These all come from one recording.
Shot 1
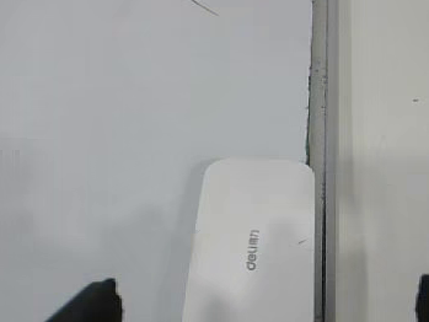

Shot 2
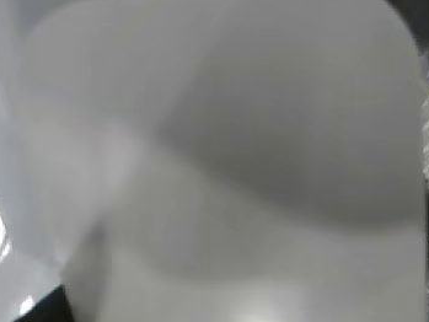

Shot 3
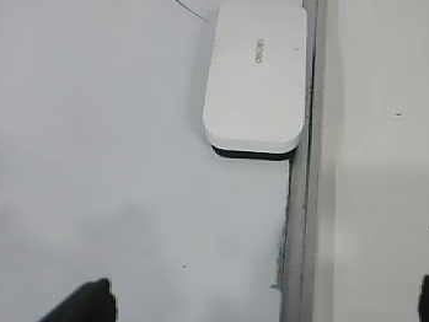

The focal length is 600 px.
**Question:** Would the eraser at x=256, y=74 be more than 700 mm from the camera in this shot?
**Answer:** no

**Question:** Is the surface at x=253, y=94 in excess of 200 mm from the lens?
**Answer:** yes

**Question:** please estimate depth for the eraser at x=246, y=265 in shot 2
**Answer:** 94 mm from the camera.

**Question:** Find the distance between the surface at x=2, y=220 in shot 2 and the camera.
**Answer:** 137 mm, roughly.

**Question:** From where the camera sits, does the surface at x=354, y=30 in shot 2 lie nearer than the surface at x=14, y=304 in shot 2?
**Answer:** yes

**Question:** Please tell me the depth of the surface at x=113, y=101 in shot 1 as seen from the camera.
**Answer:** Approximately 411 mm.

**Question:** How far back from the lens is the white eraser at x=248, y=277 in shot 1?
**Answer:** The white eraser at x=248, y=277 in shot 1 sits about 288 mm away.

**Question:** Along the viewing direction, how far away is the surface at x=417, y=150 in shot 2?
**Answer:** I'd estimate 84 mm.

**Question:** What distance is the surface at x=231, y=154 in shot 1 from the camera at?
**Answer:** I'd say 375 mm.

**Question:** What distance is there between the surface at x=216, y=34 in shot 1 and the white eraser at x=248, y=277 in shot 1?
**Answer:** My estimate is 218 mm.

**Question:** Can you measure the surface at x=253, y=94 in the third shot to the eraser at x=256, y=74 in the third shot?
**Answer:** My estimate is 17 mm.

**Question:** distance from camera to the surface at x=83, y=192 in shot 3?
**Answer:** About 364 mm from the camera.

